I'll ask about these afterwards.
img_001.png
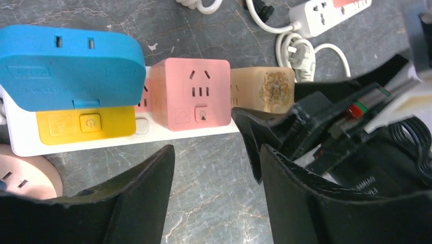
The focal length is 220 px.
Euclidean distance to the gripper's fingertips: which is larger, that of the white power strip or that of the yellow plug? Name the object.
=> white power strip
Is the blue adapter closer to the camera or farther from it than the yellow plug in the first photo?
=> closer
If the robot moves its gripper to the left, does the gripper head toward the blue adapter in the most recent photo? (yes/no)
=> Yes
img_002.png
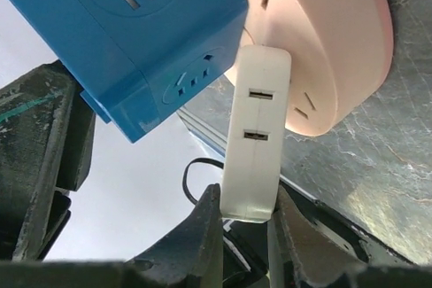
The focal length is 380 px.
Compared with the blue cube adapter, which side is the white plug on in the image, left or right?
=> right
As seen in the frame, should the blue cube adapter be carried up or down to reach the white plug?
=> down
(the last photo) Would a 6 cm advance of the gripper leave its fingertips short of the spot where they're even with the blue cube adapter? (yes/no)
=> No
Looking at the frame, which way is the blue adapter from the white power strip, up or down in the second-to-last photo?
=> down
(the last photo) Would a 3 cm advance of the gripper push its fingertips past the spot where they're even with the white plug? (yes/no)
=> Yes
